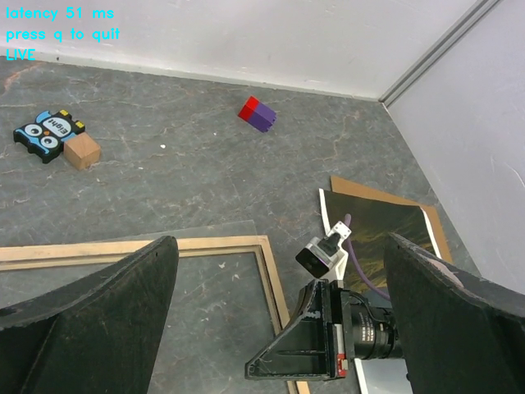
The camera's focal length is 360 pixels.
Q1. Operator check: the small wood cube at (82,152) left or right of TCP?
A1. left

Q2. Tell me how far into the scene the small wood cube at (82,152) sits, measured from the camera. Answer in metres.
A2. 0.44 metres

